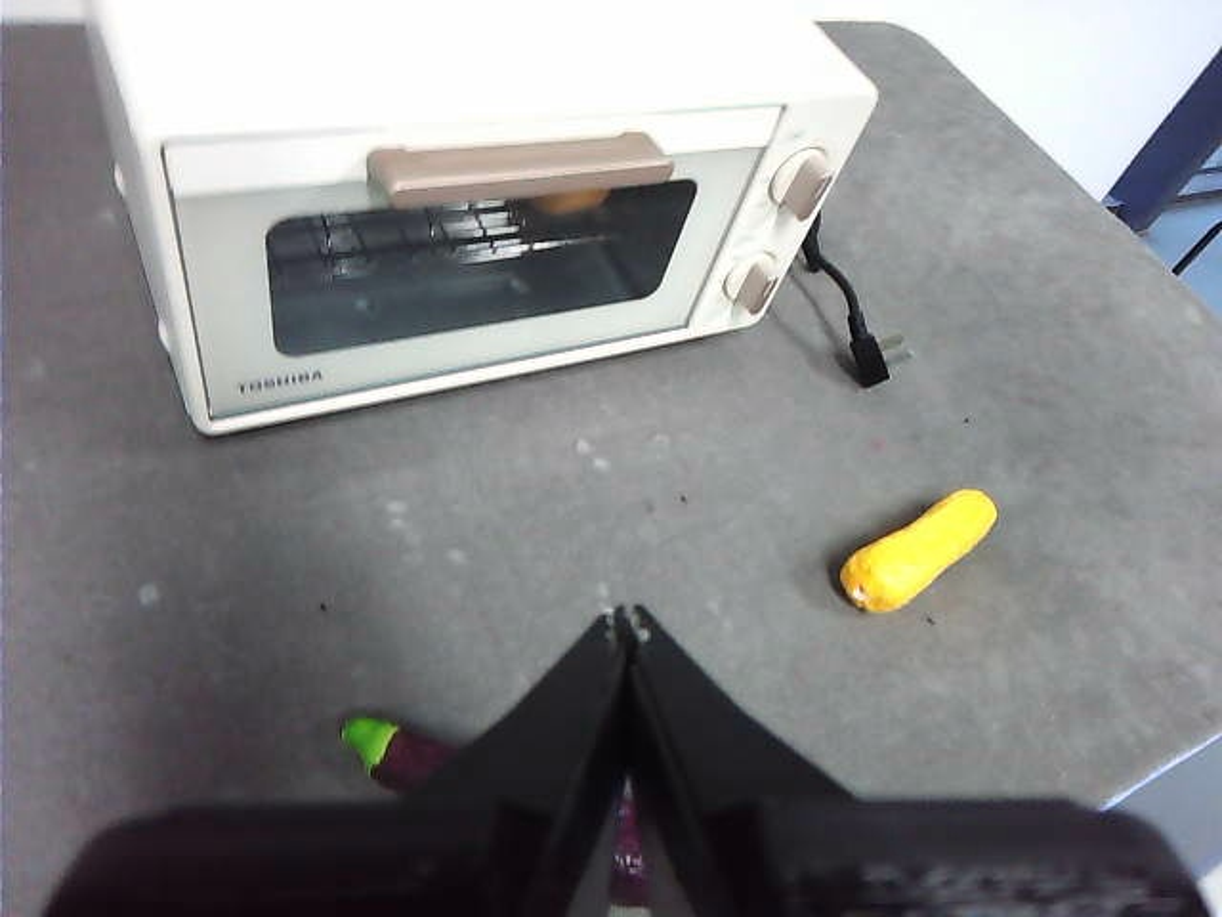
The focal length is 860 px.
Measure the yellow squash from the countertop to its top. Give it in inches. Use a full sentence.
As it sits, the yellow squash is 1.5 in tall.
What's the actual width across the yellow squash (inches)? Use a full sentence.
The width across the yellow squash works out to 1.2 in.
